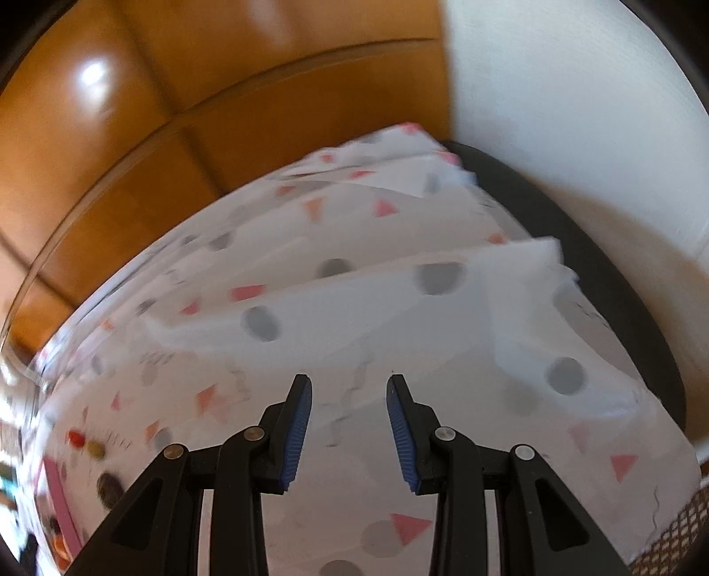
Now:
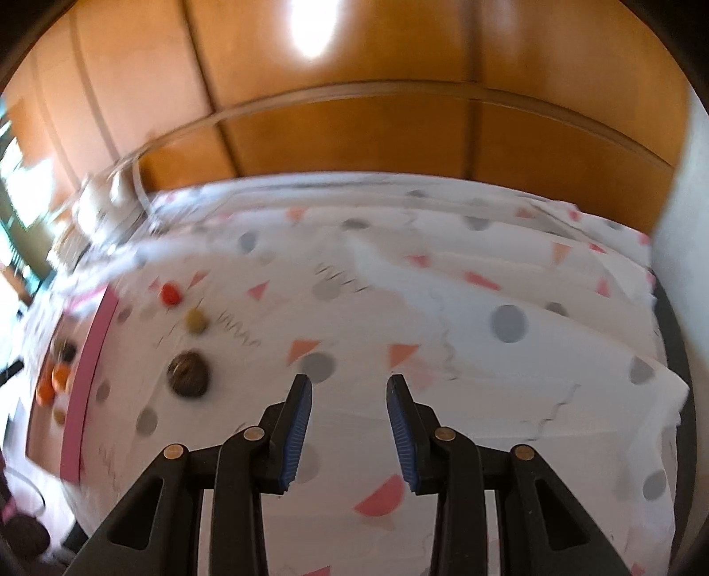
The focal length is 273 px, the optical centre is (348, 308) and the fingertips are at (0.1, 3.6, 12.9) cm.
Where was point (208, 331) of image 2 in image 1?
[106, 452]
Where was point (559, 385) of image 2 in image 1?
[346, 348]
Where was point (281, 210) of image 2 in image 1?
[100, 326]
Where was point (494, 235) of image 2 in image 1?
[244, 240]
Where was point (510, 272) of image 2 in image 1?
[273, 263]
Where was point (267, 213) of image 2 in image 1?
[94, 334]
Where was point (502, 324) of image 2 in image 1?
[258, 328]
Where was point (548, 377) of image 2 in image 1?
[332, 348]
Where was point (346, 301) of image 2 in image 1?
[162, 376]
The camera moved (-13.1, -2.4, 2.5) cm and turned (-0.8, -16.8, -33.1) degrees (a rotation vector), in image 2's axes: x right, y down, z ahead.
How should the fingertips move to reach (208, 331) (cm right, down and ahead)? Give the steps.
Match in image 1: (106, 452)
Lens distortion: too large to triangulate
Depth by eye ~ 26.4 cm
Right of the camera ~ -14.9 cm
Down from the camera ~ 2.4 cm
From the fingertips = (right, down, depth) - fingertips = (-14.9, 2.4, 26.4) - (0.1, 3.6, 12.9) = (-15.0, -1.2, 13.5) cm
Between the fingers? no
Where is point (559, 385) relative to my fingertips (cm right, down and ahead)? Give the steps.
Match in image 1: (346, 348)
Lens distortion: too large to triangulate
Depth by eye ~ 16.7 cm
Right of the camera ~ 17.2 cm
Down from the camera ~ 6.3 cm
From the fingertips = (right, down, depth) - fingertips = (17.2, 6.3, 16.7) - (0.1, 3.6, 12.9) = (17.1, 2.7, 3.8) cm
Between the fingers? no
